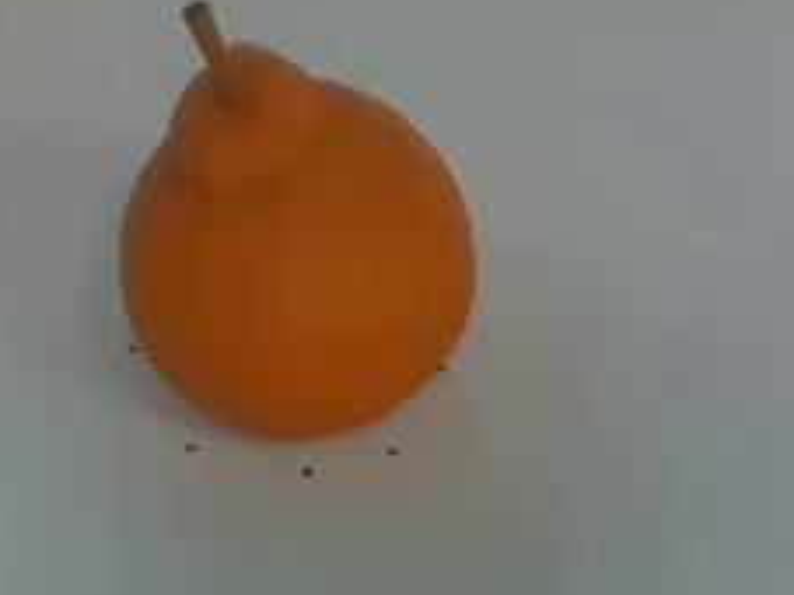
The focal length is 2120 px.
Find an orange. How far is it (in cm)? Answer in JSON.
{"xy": [295, 246], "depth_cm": 39.9}
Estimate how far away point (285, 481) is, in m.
0.44
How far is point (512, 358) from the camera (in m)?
0.46
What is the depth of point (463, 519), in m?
0.43
